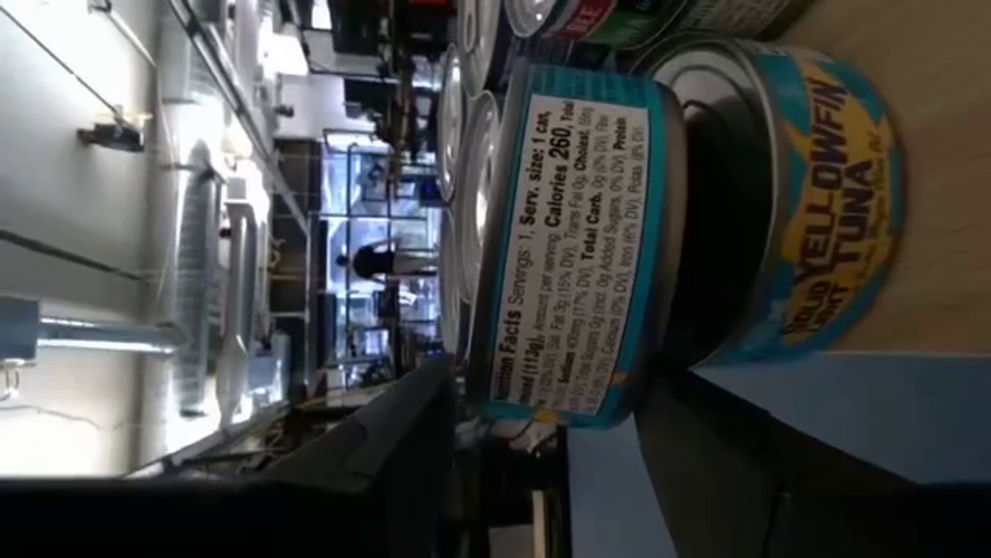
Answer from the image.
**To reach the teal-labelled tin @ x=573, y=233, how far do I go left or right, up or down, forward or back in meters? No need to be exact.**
right by 0.00 m, then up by 0.03 m, then back by 0.01 m

